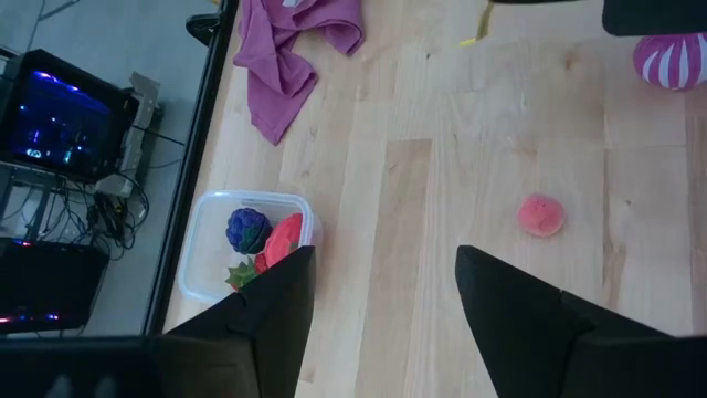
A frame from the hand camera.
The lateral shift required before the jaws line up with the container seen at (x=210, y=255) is 19cm to the left.
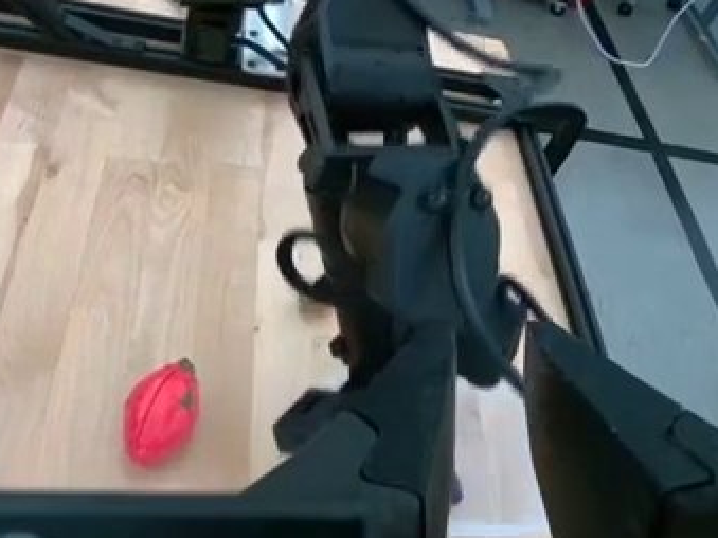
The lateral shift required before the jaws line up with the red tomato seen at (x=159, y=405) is 19cm to the left.
